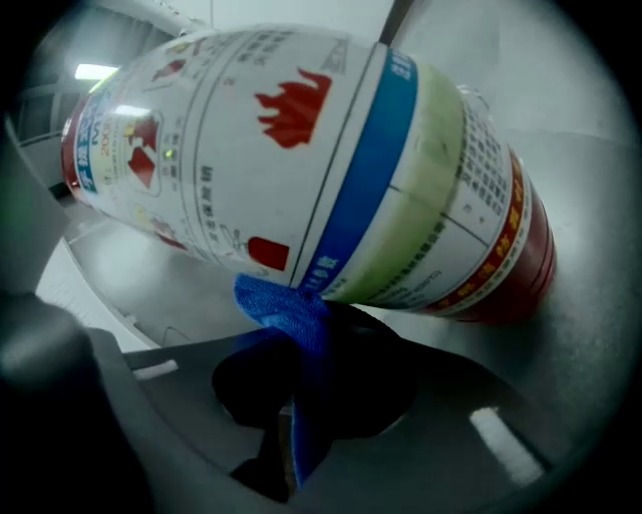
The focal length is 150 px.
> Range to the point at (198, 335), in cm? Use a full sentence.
The camera sees the point at (198, 335) at a depth of 30.3 cm.
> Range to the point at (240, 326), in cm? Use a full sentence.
The camera sees the point at (240, 326) at a depth of 37.4 cm.
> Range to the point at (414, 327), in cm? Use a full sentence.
The camera sees the point at (414, 327) at a depth of 20.1 cm.
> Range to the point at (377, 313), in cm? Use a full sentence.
The camera sees the point at (377, 313) at a depth of 29.9 cm.
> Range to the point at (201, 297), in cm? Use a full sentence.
The camera sees the point at (201, 297) at a depth of 39.5 cm.
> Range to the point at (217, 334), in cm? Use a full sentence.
The camera sees the point at (217, 334) at a depth of 32.8 cm.
